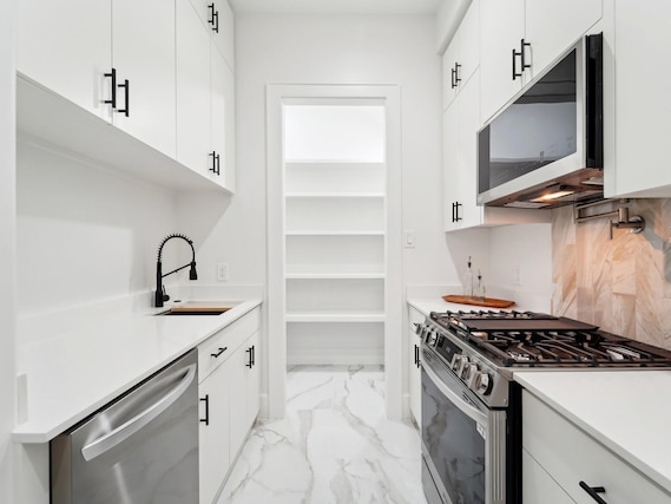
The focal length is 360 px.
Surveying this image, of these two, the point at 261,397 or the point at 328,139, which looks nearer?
the point at 261,397

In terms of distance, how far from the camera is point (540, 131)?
1239 mm

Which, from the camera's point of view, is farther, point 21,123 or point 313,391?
point 313,391

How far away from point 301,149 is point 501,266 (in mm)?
2334

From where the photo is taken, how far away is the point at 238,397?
1963 millimetres

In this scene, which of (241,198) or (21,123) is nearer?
(21,123)

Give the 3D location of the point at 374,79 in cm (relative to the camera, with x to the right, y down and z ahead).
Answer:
(28, -123, 255)

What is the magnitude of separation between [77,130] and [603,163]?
1.69m

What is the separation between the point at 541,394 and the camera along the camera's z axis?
882mm

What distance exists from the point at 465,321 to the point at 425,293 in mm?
952

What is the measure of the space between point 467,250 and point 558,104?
4.95 feet

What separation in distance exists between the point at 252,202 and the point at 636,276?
7.12 ft

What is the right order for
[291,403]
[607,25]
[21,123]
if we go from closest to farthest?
[607,25]
[21,123]
[291,403]

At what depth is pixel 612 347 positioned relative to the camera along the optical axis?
46.3 inches

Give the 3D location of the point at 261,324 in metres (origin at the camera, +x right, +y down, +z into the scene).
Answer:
(-0.53, 0.51, 2.55)

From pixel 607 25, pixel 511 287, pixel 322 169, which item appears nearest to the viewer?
pixel 607 25

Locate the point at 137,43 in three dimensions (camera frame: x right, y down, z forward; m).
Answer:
(-0.74, -0.78, 1.35)

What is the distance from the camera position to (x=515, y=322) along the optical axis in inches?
62.6

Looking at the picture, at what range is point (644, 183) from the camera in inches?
34.4

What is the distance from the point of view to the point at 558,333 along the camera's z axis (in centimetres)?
138

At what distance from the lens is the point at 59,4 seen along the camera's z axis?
3.18 ft

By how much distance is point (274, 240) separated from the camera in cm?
255

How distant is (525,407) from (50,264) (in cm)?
175
